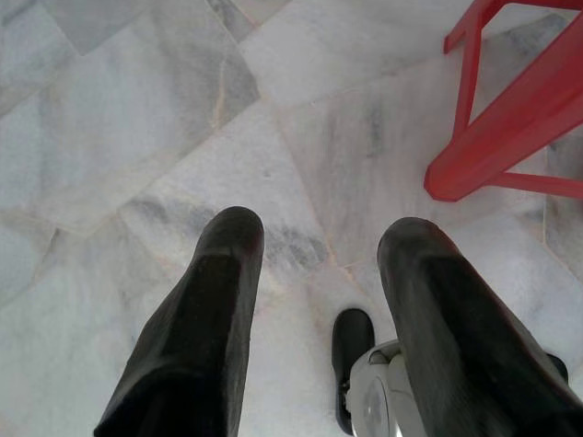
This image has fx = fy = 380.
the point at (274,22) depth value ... 0.779 meters.
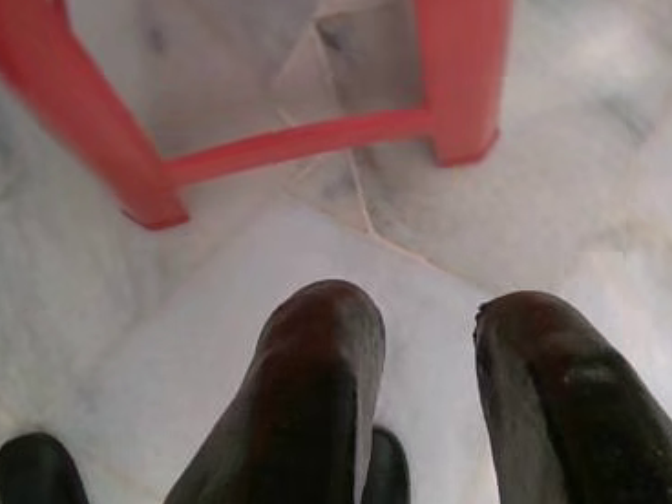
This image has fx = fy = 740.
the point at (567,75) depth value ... 0.690 meters.
